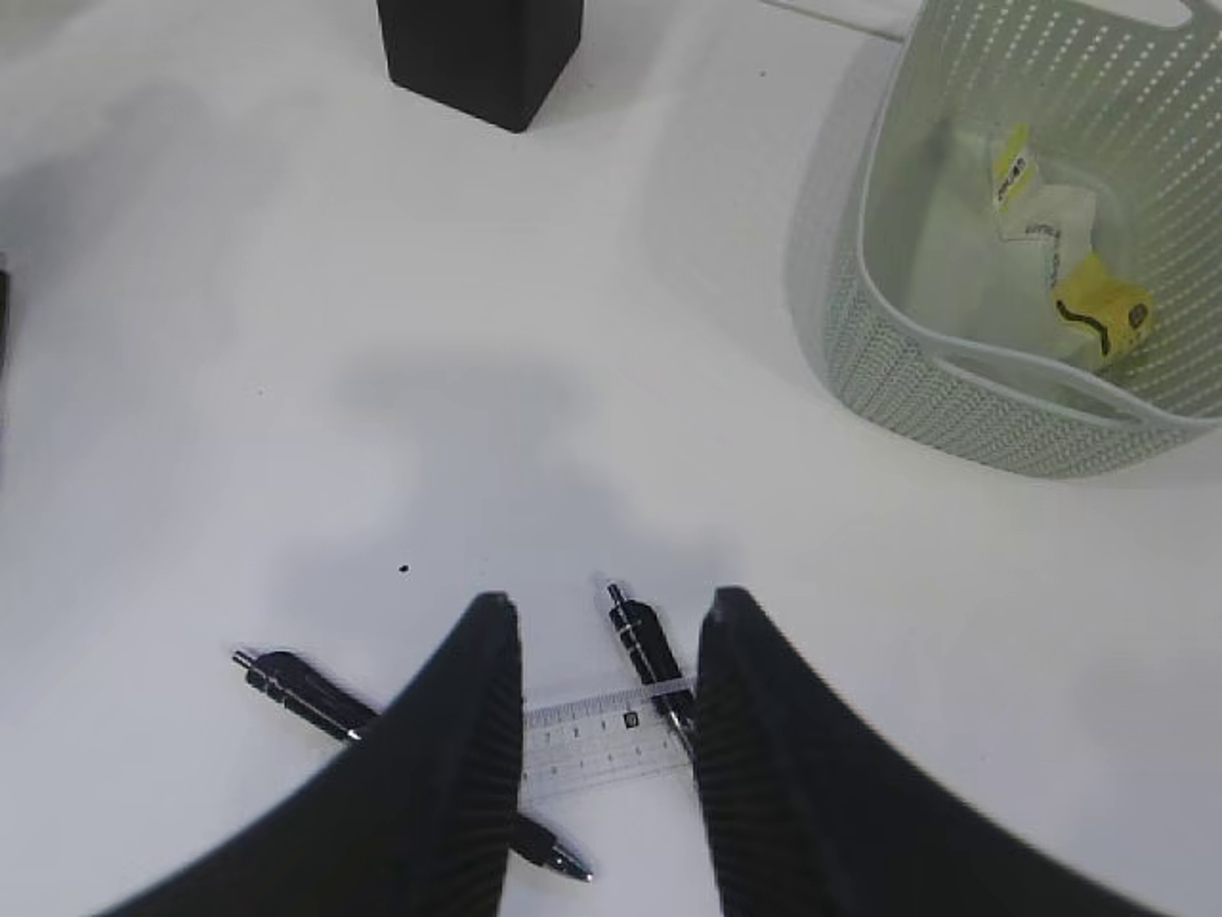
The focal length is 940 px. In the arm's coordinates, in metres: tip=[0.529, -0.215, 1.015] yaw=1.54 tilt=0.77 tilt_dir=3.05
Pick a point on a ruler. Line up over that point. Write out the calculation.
Ruler: pixel (600, 740)
Going straight down, the gripper lands at: (561, 709)
Error right in the image: about 0.013 m
Error up in the image: about -0.011 m
Image right, in the arm's axes = (cos(yaw), sin(yaw)) = (cos(1.54), sin(1.54)) = (0.031, 1.000)
Image up, in the arm's axes = (-sin(yaw), cos(yaw)) = (-1.000, 0.031)
Move = error right * image right + error up * image up = 0.013 * (0.031, 1.000) + (-0.011) * (-1.000, 0.031) = (0.011, 0.013) m
New position = tip + move = (0.529, -0.215) + (0.011, 0.013) = (0.540, -0.202) m
Length of the move = sqrt(0.011^2 + 0.013^2) = 0.017 m
Lined up before the move (within 0.02 m)? 0.017 < 0.02, so yes
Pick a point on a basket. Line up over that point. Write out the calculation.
Basket: pixel (1117, 94)
Going straight down, the gripper lands at: (561, 709)
Error right in the image: about 0.260 m
Error up in the image: about 0.271 m
Image right, in the arm's axes = (cos(yaw), sin(yaw)) = (cos(1.54), sin(1.54)) = (0.031, 1.000)
Image up, in the arm's axes = (-sin(yaw), cos(yaw)) = (-1.000, 0.031)
Move = error right * image right + error up * image up = 0.260 * (0.031, 1.000) + 0.271 * (-1.000, 0.031) = (-0.263, 0.268) m
New position = tip + move = (0.529, -0.215) + (-0.263, 0.268) = (0.266, 0.053) m
Length of the move = sqrt((-0.263)^2 + 0.268^2) = 0.375 m
Lined up before the move (within 0.02 m)? 0.375 >= 0.02, so no
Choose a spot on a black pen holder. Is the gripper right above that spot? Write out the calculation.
Black pen holder: pixel (489, 58)
Going straight down, the gripper lands at: (561, 709)
Error right in the image: about -0.033 m
Error up in the image: about 0.277 m
Image right, in the arm's axes = (cos(yaw), sin(yaw)) = (cos(1.54), sin(1.54)) = (0.031, 1.000)
Image up, in the arm's axes = (-sin(yaw), cos(yaw)) = (-1.000, 0.031)
Move = error right * image right + error up * image up = -0.033 * (0.031, 1.000) + 0.277 * (-1.000, 0.031) = (-0.278, -0.024) m
New position = tip + move = (0.529, -0.215) + (-0.278, -0.024) = (0.251, -0.239) m
Length of the move = sqrt((-0.278)^2 + (-0.024)^2) = 0.279 m
Lined up (within 0.02 m)? 0.279 >= 0.02, so no
